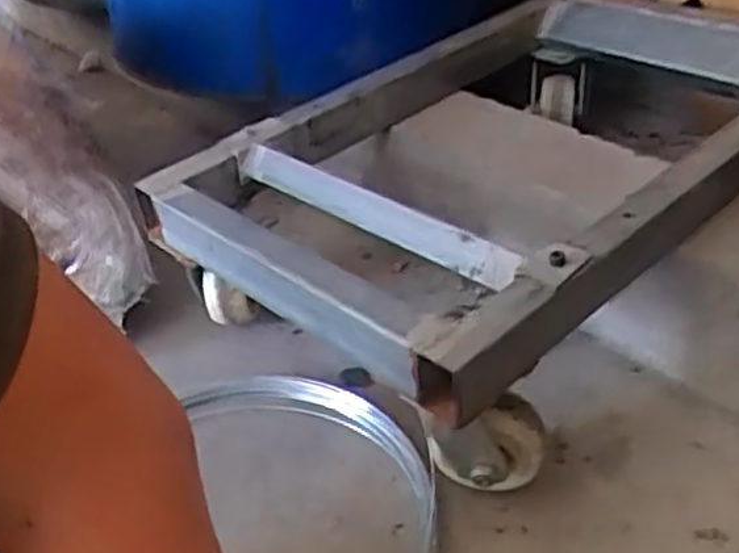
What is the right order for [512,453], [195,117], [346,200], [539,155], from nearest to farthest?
[512,453], [346,200], [539,155], [195,117]

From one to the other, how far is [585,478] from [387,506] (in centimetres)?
18.0

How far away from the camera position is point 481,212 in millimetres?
960

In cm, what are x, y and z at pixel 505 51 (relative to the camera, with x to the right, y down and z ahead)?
(17.7, -29.2, 110.7)

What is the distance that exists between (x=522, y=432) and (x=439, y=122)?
0.510m

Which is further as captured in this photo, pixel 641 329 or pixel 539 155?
pixel 539 155

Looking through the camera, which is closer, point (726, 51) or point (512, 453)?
point (512, 453)

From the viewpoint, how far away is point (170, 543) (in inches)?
10.80

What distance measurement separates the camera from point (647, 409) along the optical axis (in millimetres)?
793

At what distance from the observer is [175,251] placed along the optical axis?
0.818 meters

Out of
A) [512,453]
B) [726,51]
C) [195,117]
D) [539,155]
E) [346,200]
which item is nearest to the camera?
[512,453]

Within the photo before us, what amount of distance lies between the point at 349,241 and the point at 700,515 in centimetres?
53.0

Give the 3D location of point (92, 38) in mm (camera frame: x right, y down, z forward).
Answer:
(-550, -471, 1672)

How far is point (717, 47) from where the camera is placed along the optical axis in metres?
1.046

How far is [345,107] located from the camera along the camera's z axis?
0.977 m

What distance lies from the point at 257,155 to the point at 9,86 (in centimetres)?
30.8

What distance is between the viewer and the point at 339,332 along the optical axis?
0.654 meters

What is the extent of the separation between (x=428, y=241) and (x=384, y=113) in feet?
1.076

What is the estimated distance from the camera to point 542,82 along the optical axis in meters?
1.234

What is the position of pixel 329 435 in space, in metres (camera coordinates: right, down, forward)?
(-0.039, 0.154, 0.800)

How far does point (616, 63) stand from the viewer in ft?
3.550

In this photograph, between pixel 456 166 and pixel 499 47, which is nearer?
pixel 456 166

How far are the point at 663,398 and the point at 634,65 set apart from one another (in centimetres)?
45.9
